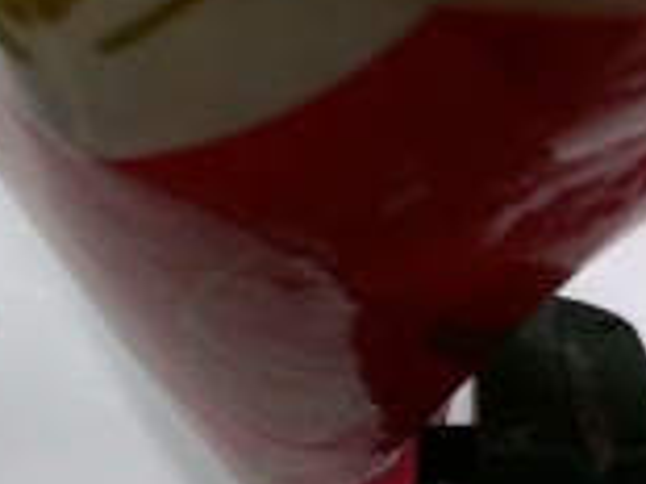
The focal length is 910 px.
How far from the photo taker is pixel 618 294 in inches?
12.27

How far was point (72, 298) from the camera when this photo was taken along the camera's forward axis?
293mm

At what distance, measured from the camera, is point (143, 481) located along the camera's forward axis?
0.746ft

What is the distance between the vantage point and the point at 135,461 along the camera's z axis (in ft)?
0.767

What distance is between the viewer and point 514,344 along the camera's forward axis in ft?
0.325

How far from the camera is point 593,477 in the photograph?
0.242 feet

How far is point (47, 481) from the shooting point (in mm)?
227

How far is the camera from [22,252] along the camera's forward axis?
1.036ft

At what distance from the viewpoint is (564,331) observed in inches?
4.17
